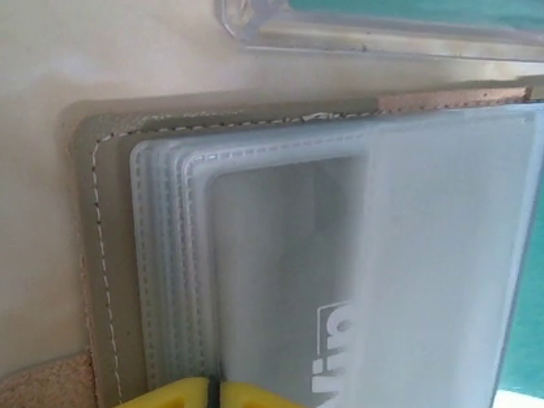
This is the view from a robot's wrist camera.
[request] What's the z-distance of the surface at x=21, y=270 from the camera, in m? A rough figure will do.
[reply] Roughly 0.08 m.
[request] Quick check: how far is the surface at x=21, y=270 from the surface at x=509, y=59, in m? A rough figure will do.
[reply] Roughly 0.11 m.
[request] Can you tell how much farther the camera is from the surface at x=509, y=59 than from the surface at x=135, y=54, in m? A rough figure will do.
[reply] Roughly 0.04 m.
[request] Depth of the surface at x=110, y=170 from the viewer, in m? A rough figure will do.
[reply] Roughly 0.08 m.
[request] Compute the depth of the surface at x=227, y=174 in camera coordinates. Give it in m. A rough figure will do.
[reply] Roughly 0.08 m.
[request] How far is the surface at x=329, y=146 from where the picture was taken, in m? A rough figure will do.
[reply] Roughly 0.09 m.
